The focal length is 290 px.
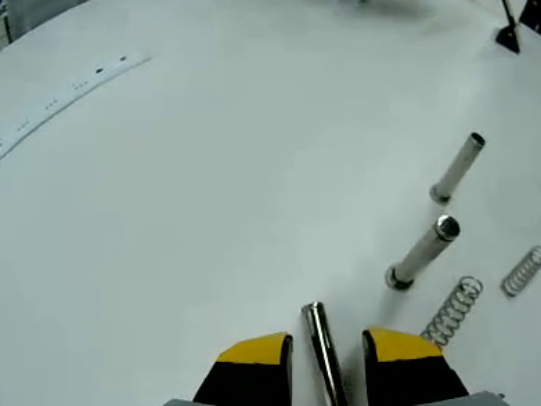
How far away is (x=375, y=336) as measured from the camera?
0.304 ft

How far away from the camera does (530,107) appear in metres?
0.298

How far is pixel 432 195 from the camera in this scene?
0.621ft

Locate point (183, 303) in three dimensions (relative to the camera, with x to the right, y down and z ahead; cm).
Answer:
(-4.8, 5.3, 14.7)

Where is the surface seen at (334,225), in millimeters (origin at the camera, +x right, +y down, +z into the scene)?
(39, 14, 176)

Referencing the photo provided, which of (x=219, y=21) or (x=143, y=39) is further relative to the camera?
(x=219, y=21)

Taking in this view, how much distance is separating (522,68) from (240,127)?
616 mm

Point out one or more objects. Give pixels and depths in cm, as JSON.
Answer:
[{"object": "pin", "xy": [324, 369], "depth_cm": 11.7}, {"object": "table", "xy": [144, 221], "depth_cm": 17.6}]

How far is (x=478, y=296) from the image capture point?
0.142 m

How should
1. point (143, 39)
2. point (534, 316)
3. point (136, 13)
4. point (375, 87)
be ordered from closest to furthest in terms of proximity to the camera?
point (534, 316)
point (375, 87)
point (143, 39)
point (136, 13)

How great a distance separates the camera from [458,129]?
0.792 feet

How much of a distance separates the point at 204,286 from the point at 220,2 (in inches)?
19.83

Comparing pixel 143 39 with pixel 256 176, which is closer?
pixel 256 176

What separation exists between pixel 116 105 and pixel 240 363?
0.258 meters

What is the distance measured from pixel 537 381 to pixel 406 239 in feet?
0.466

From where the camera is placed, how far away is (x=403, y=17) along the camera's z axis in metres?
0.457

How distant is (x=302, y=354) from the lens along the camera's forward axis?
132 millimetres

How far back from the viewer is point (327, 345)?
12.4 centimetres
